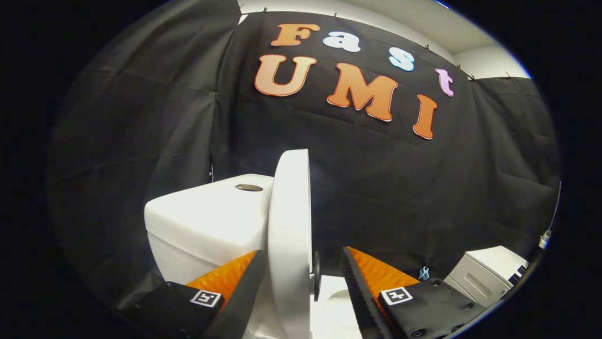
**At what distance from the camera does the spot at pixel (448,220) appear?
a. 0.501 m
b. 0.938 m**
b. 0.938 m

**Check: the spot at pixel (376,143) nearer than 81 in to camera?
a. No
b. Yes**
b. Yes

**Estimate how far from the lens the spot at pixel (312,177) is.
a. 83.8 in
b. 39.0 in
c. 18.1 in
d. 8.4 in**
b. 39.0 in

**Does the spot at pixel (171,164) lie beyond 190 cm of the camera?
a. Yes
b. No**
b. No

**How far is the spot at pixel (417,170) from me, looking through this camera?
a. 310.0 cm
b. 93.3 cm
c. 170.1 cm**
b. 93.3 cm

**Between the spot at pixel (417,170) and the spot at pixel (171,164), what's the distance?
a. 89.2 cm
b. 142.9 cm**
b. 142.9 cm

